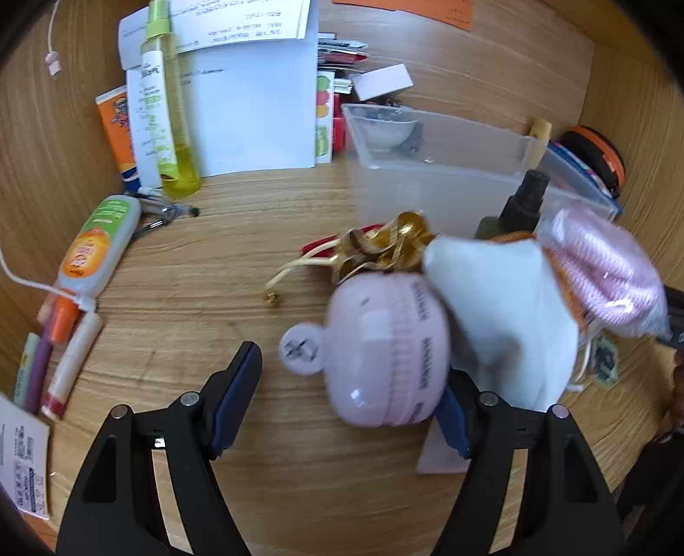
Please compare point [487, 409] and point [212, 148] and say which is nearer to the camera.
Answer:
point [487, 409]
How far into the scene is point [144, 114], counting from the camera?
Answer:
0.182 m
From the camera's point of view, which is nearer: point [365, 61] or point [354, 358]?
Answer:
point [354, 358]
Estimate the real-world distance between point [487, 409] and point [373, 175].
Answer:
0.120 m
